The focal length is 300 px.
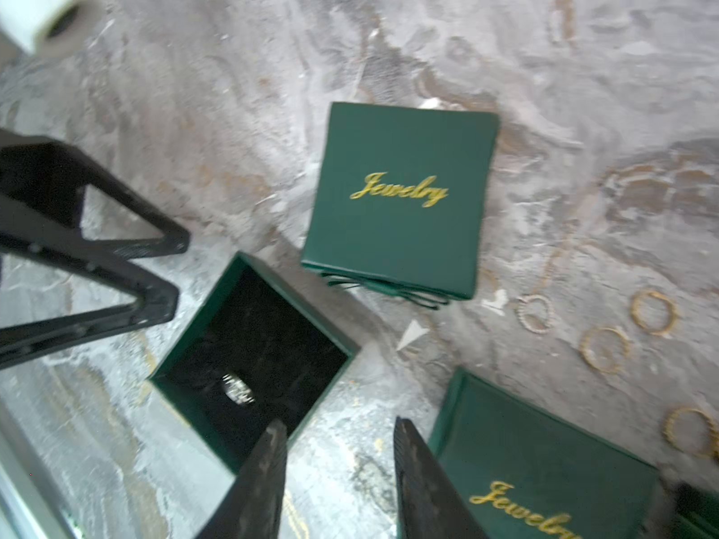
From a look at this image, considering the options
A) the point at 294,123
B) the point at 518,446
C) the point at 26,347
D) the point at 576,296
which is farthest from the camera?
the point at 294,123

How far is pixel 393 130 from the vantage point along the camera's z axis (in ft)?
0.50

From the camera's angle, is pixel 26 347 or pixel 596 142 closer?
pixel 26 347

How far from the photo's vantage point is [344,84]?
200 mm

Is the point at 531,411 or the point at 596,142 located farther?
the point at 596,142

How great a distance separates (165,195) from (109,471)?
17.1cm

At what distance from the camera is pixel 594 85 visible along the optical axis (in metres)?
0.18

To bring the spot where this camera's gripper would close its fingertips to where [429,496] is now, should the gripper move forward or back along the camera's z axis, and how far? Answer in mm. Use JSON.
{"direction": "back", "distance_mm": 29}

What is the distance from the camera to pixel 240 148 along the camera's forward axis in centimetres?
20.2

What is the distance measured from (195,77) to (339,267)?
0.18 meters

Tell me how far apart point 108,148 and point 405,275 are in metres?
0.24

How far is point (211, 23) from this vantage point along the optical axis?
21.9cm

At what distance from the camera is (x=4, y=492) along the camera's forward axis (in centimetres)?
19.1

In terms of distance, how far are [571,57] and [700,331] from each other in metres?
0.15

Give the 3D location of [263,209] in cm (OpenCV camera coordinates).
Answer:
(-6.4, -3.7, 19.5)

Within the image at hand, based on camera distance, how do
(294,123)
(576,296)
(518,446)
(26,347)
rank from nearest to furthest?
(26,347)
(518,446)
(576,296)
(294,123)

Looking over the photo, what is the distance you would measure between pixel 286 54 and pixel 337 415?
226 mm

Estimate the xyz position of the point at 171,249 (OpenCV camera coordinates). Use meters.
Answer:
(-0.118, -0.012, 0.182)

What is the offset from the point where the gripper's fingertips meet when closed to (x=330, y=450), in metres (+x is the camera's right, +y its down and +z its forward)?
(-0.013, 0.046, 0.076)

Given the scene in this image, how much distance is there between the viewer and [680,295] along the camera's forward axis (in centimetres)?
16.2

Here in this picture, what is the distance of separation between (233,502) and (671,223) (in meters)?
0.23

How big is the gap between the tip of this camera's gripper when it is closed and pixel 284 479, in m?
0.02

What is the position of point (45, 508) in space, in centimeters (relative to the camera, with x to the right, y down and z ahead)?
(-20.7, 14.7, 18.8)

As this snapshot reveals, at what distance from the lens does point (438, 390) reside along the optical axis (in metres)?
0.17

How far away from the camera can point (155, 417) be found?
185 mm

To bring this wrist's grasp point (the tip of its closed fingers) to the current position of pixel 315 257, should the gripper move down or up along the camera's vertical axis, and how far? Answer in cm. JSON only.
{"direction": "up", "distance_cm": 5.5}
